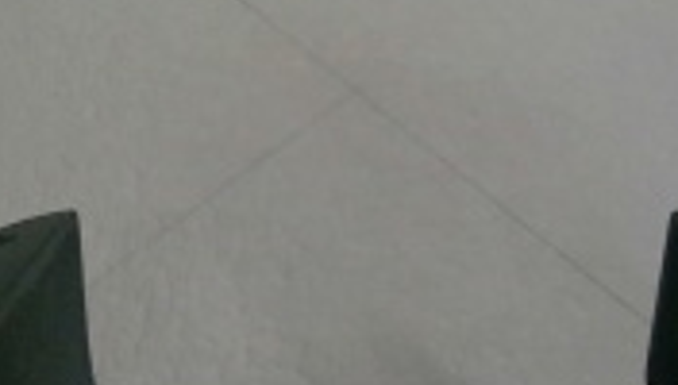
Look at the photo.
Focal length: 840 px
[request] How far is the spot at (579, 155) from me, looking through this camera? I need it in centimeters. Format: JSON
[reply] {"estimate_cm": 16.4}
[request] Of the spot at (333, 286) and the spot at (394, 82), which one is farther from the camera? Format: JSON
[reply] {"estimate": "spot at (394, 82)"}
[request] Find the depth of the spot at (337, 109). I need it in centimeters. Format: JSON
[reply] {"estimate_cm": 16.4}
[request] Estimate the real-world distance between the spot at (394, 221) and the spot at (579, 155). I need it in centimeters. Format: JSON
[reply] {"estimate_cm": 4.1}
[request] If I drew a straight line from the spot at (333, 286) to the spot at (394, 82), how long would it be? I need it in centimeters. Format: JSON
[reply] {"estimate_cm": 4.9}
